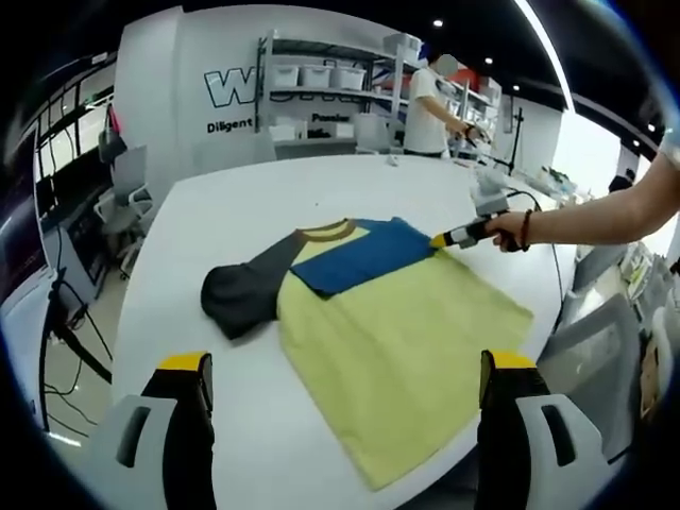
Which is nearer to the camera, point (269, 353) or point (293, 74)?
point (269, 353)

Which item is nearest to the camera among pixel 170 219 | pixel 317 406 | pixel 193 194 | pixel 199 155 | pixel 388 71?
pixel 317 406

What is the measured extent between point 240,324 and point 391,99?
8.939 feet

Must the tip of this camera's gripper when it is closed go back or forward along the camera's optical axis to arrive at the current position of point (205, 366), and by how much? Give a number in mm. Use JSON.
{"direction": "back", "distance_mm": 43}

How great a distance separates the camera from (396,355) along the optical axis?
0.816ft

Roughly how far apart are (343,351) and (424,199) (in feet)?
1.92

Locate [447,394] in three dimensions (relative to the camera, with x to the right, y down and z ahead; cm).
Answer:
(11.9, 16.1, 20.3)

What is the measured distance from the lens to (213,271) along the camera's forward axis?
0.981 ft

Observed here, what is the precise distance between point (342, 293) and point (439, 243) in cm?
22.0

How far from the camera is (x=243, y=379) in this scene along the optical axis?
208 millimetres

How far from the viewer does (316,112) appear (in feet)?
7.95

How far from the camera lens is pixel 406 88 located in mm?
2249

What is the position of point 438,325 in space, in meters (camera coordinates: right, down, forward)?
(0.132, 0.100, 0.287)

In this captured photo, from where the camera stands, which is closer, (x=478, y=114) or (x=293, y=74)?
(x=293, y=74)

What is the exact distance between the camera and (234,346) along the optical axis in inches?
9.49

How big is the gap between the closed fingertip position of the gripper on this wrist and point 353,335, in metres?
0.16

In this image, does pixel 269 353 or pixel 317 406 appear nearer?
pixel 317 406

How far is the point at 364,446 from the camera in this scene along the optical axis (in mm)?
159

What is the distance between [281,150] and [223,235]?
6.637 ft

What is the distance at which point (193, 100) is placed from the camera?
61.57 inches

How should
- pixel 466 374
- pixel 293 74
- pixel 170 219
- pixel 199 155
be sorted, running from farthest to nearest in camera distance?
pixel 293 74 → pixel 199 155 → pixel 170 219 → pixel 466 374

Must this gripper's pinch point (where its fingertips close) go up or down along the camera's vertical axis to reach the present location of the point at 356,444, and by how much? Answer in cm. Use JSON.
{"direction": "down", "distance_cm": 13.4}

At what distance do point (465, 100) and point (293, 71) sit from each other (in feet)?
8.99

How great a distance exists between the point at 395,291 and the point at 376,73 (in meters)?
3.35

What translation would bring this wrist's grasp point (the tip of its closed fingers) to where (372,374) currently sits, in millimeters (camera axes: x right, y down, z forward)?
(34, 85, 104)

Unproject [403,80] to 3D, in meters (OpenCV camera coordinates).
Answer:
(0.774, -2.301, 2.241)

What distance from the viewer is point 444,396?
20.1 centimetres
